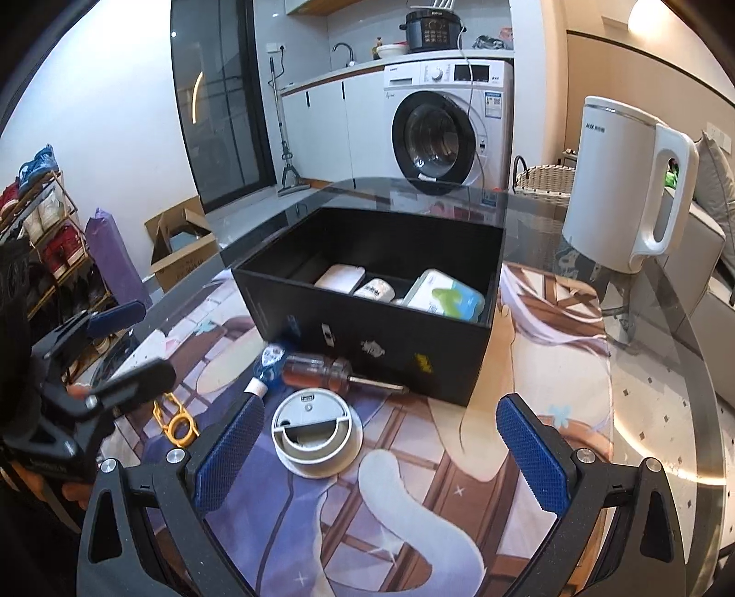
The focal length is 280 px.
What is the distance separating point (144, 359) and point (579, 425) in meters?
0.400

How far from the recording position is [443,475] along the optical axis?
14.1 centimetres

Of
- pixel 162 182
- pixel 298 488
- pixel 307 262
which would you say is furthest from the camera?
pixel 162 182

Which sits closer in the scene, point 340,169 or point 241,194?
point 340,169

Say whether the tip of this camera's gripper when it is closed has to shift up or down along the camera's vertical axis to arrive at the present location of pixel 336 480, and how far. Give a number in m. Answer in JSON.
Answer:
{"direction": "down", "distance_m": 0.058}

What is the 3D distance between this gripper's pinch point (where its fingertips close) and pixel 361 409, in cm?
5.7

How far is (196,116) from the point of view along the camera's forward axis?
1.293 m

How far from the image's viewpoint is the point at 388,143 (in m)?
1.305

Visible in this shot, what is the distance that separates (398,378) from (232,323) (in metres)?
0.177

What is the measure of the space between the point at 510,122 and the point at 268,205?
1.754 meters

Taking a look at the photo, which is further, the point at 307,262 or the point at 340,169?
the point at 340,169

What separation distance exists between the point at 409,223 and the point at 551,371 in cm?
16.8

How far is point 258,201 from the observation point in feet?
6.624

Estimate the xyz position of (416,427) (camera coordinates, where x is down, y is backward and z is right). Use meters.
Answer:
(0.068, -0.167, 0.022)

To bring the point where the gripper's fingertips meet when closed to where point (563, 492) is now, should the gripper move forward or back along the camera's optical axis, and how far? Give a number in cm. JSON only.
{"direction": "back", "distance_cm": 7.6}

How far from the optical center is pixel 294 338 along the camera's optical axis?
0.202 m

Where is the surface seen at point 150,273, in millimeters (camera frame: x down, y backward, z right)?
(-183, -856, -947)

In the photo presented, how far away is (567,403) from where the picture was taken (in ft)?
0.533

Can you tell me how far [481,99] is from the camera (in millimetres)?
782

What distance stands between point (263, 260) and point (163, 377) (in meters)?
0.127

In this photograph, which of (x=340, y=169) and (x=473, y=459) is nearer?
(x=473, y=459)

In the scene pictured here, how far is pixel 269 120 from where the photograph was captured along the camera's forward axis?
66.37 inches

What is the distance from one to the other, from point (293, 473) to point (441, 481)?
0.287 ft

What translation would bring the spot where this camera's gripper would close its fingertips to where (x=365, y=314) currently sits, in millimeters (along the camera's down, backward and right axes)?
(-38, -23, -10)

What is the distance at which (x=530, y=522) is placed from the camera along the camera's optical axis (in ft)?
0.360

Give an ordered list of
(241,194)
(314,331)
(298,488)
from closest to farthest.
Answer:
(298,488)
(314,331)
(241,194)

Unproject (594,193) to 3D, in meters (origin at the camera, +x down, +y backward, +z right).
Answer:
(-0.163, -0.264, 0.278)
